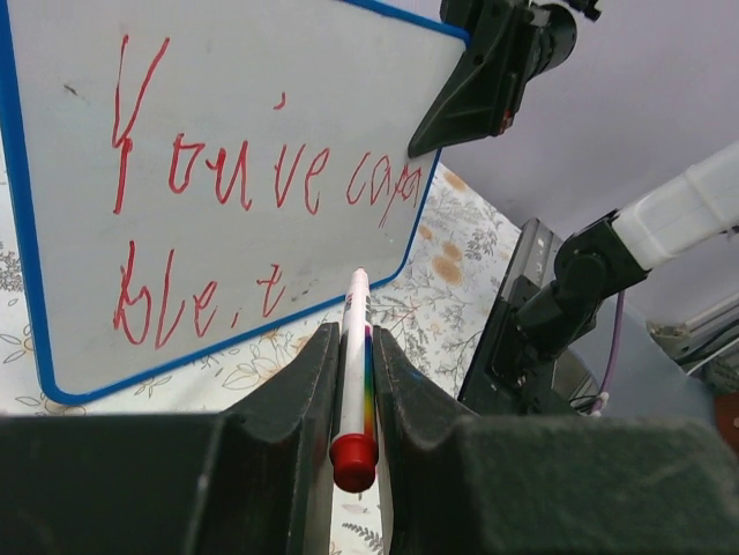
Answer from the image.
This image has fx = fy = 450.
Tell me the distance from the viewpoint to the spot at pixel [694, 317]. about 68.0 centimetres
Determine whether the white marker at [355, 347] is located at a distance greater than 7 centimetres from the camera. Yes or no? yes
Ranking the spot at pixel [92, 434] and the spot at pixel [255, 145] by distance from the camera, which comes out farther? the spot at pixel [255, 145]
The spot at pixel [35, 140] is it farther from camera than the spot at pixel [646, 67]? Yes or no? no
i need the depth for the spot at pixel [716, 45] about 53.7 centimetres
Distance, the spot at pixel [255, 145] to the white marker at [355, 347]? about 15.3 centimetres
